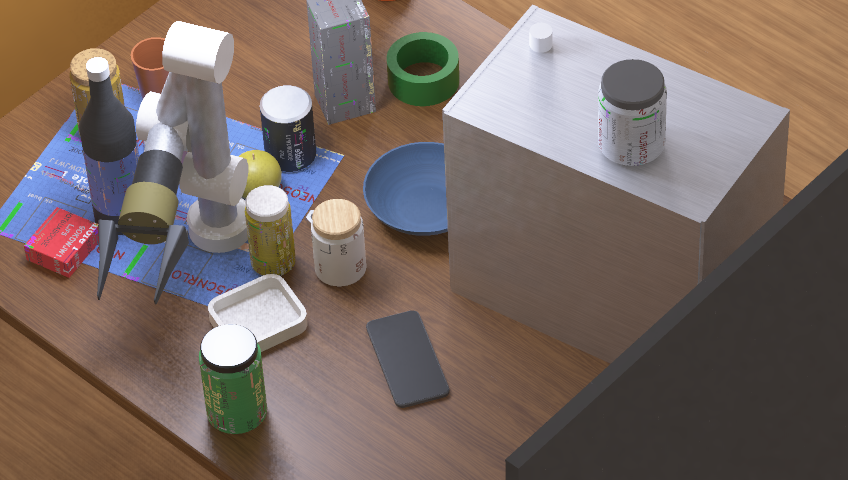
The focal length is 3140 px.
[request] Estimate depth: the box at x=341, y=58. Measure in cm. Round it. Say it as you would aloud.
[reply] Four hundred forty-six centimetres
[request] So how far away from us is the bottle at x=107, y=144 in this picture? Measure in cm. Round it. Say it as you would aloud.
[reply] Four hundred twenty-nine centimetres
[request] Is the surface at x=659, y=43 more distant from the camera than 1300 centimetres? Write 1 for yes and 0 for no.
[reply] 0
